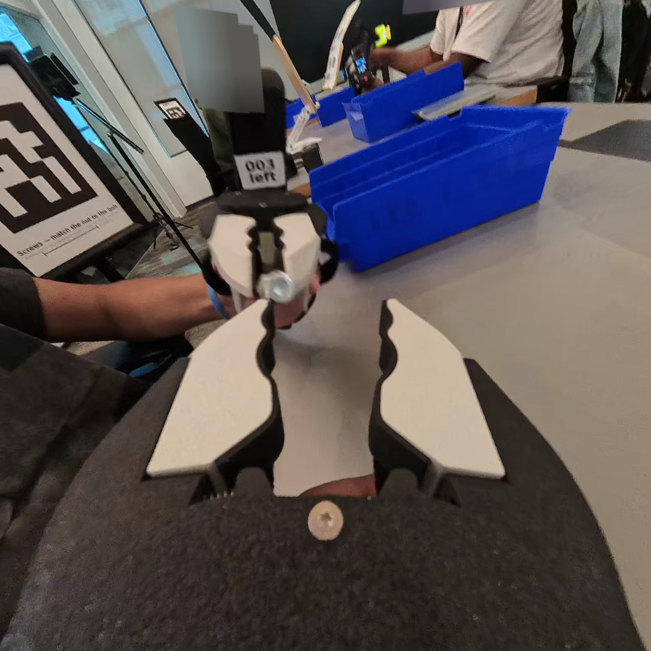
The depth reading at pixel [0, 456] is 0.250 metres.
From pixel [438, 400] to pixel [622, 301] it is 0.270 metres.
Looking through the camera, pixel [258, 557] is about 0.045 metres away.
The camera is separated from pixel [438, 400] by 0.077 metres.
